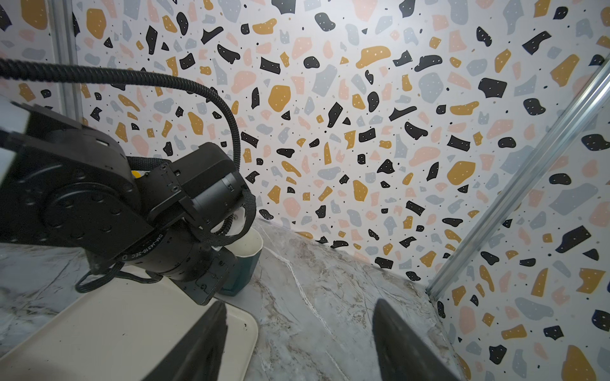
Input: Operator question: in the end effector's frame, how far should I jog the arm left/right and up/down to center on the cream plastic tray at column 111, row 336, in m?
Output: The gripper should go 0.267 m left and 0.226 m down.
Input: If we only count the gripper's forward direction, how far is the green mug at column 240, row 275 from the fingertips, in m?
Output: Approximately 0.215 m.
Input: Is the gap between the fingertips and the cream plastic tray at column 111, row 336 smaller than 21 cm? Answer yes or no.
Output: No
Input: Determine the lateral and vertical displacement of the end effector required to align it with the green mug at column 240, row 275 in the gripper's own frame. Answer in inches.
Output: The alignment correction needed for the green mug at column 240, row 275 in the tool frame is 4.1 in left and 8.4 in down.
